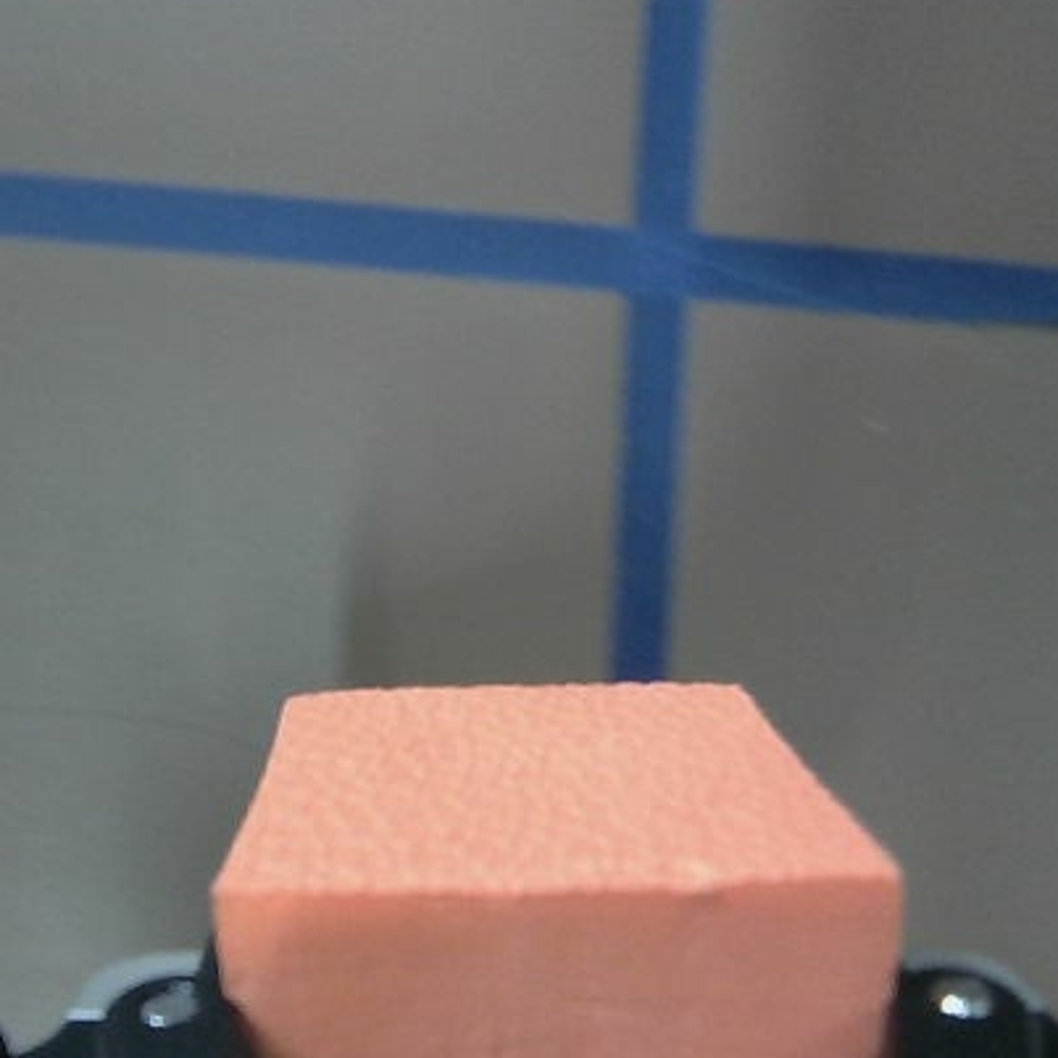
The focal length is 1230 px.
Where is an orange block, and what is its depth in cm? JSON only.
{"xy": [561, 943], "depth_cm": 10.9}
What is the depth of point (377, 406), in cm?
20.0
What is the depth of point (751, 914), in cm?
10.8
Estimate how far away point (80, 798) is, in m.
0.21
